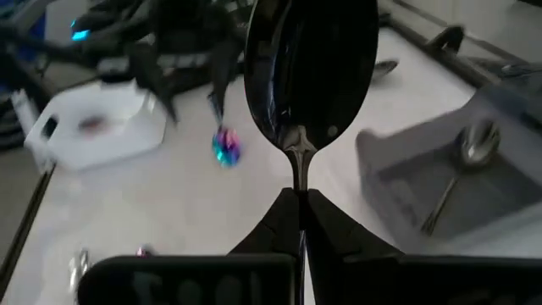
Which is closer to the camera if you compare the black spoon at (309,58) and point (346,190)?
The black spoon at (309,58).
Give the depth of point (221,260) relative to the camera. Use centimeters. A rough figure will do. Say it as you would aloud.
Four centimetres.
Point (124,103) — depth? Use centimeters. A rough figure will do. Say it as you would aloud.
Fifty-two centimetres.
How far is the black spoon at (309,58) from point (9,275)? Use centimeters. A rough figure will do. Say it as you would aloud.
Forty-nine centimetres.
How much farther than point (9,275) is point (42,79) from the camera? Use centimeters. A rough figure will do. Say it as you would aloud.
Fifteen centimetres.
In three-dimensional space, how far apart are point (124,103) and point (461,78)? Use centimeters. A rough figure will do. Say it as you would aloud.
Sixty centimetres.
